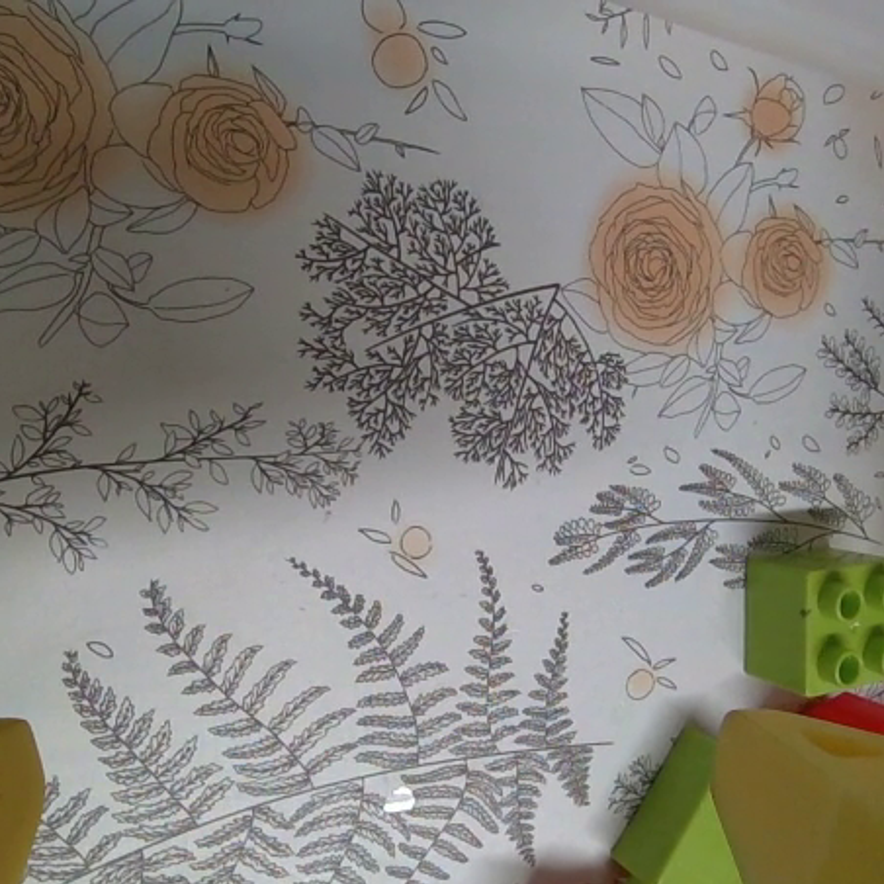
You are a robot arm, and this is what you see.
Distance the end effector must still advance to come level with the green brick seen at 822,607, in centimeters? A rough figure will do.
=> 8 centimeters
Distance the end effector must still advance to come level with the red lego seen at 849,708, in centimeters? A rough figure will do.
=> 8 centimeters
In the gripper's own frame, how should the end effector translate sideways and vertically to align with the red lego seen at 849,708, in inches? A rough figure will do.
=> right by 5 inches, then down by 3 inches
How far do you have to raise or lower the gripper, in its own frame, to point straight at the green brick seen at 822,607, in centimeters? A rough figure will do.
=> down by 4 centimeters
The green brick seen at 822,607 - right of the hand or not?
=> yes
